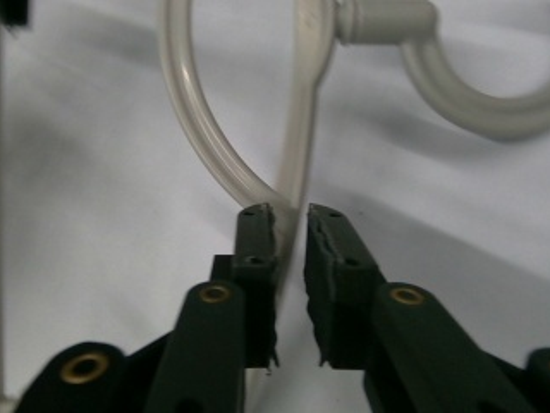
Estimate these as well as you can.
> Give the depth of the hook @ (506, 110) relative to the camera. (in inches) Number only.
4.8
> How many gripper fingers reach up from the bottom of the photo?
There are two gripper fingers.
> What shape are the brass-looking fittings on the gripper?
They are round, like small rings.
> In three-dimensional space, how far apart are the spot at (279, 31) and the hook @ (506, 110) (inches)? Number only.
3.8
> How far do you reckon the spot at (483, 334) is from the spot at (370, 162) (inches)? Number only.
2.5
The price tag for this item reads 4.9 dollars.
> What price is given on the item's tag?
The price given is 4.9 dollars.
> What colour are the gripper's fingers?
The gripper's fingers are black.
